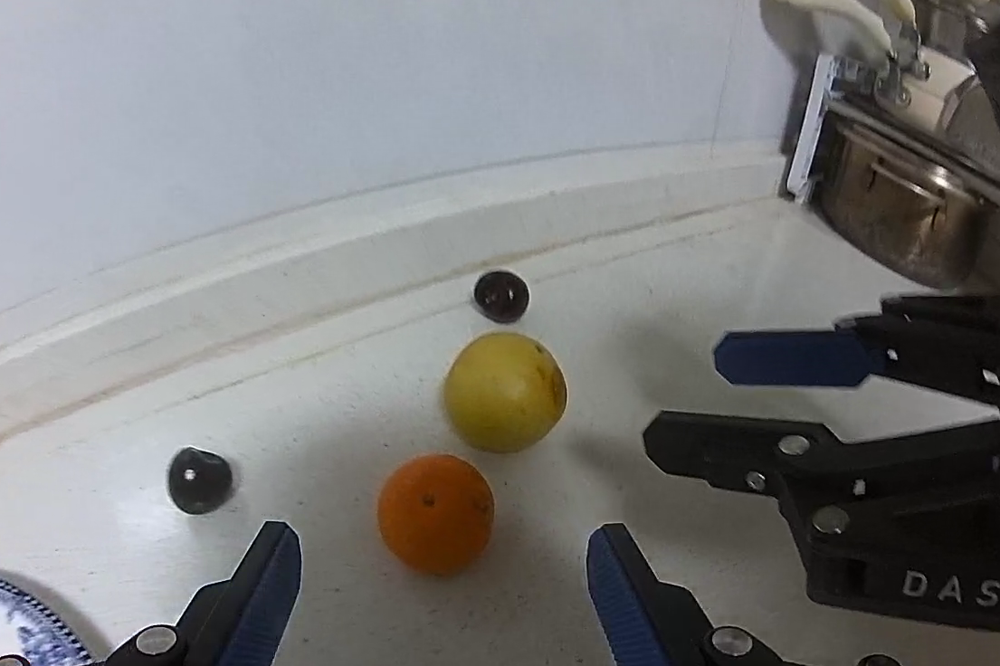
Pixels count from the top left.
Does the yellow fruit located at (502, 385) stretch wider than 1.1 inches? Yes.
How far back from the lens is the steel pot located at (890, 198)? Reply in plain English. Looks like 14.1 inches.
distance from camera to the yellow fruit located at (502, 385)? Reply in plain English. That's 8.3 inches.
